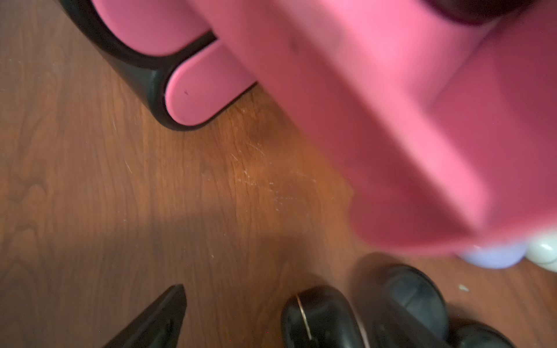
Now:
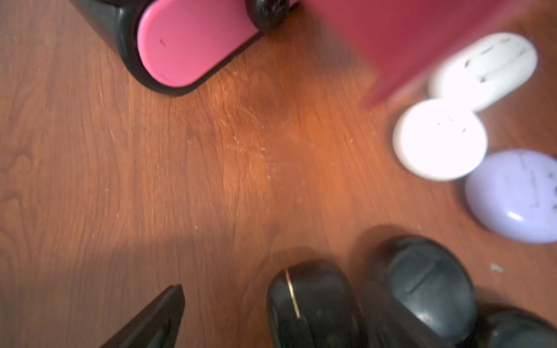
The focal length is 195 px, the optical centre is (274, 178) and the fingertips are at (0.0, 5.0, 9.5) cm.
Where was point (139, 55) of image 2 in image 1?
[165, 104]
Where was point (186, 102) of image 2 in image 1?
[198, 136]
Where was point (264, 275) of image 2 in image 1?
[276, 300]
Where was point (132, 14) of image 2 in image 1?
[163, 74]
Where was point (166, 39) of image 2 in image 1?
[189, 90]
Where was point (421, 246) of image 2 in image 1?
[406, 274]
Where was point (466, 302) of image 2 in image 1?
[441, 318]
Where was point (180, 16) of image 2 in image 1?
[204, 71]
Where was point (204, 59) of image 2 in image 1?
[218, 101]
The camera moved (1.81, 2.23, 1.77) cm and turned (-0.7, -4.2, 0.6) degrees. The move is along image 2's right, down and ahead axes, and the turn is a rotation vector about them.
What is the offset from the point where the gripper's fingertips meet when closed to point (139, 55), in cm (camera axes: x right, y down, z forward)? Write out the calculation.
In image 1: (165, 104)
Lens distortion: small
With the camera's turn undone = (165, 104) rotated by (0.7, 4.2, -0.6) degrees = (182, 105)
Disparity in y = 105 - 55 = 50 px
Pixels from centre = 105 - 178 = -73 px
Depth = (focal length * move down - pixels from centre * move ahead) / disparity = (195 * 2.23 - (-73) * 1.77) / 50 = (434.85 - (-129.21)) / 50 = 564.06 / 50 = 11.3 cm
Right of the camera ~ -7.8 cm
Down from the camera ~ -6.6 cm
Offset = (right, down, depth) - fingertips = (-7.8, -6.6, 11.3) - (0.0, 5.0, 9.5) = (-7.8, -11.6, 1.8) cm
If I closed now, would that point be between the fingertips? no
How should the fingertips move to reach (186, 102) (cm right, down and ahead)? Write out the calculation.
In image 1: (198, 136)
Lens distortion: small
With the camera's turn undone = (198, 136) rotated by (0.7, 4.2, -0.6) degrees = (213, 135)
Disparity in y = 135 - 102 = 33 px
Pixels from centre = 135 - 178 = -43 px
Depth = (focal length * move down - pixels from centre * move ahead) / disparity = (195 * 2.23 - (-43) * 1.77) / 33 = (434.85 - (-76.11)) / 33 = 510.96 / 33 = 15.5 cm
Right of the camera ~ -7.0 cm
Down from the camera ~ -5.6 cm
Offset = (right, down, depth) - fingertips = (-7.0, -5.6, 15.5) - (0.0, 5.0, 9.5) = (-7.0, -10.6, 6.0) cm
If I closed now, would that point be between the fingertips? no
